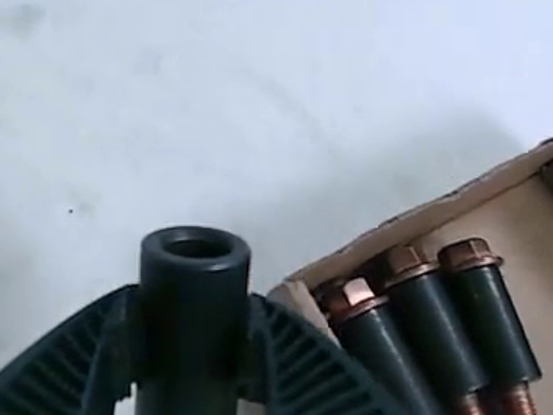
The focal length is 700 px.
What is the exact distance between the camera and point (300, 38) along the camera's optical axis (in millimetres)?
262

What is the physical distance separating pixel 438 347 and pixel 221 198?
78 millimetres

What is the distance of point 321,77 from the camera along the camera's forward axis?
0.844 feet

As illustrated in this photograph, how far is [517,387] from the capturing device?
197mm

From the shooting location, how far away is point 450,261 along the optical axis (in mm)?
208

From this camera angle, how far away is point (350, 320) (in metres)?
0.19

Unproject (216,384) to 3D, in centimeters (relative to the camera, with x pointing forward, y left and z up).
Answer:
(12.7, 1.1, -3.2)

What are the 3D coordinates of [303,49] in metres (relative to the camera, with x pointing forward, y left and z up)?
(0.260, -0.010, 0.058)

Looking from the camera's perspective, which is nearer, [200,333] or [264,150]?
[200,333]

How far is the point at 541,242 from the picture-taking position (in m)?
0.26

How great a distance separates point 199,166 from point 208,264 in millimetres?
109

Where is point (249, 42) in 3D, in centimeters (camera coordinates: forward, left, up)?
(25.4, 1.0, 5.9)

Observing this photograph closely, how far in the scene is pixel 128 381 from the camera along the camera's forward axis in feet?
0.40

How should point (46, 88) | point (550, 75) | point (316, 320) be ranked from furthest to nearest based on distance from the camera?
1. point (550, 75)
2. point (46, 88)
3. point (316, 320)

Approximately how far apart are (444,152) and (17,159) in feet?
0.49

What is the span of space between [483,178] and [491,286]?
0.100ft

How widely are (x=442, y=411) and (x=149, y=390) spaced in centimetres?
9.6

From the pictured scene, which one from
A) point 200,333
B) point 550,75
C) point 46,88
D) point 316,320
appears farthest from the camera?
point 550,75

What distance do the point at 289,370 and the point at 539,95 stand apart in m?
0.22

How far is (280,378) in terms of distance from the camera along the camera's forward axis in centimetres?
10.5

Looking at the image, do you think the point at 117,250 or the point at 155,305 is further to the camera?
the point at 117,250

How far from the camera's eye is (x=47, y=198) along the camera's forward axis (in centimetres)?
20.4
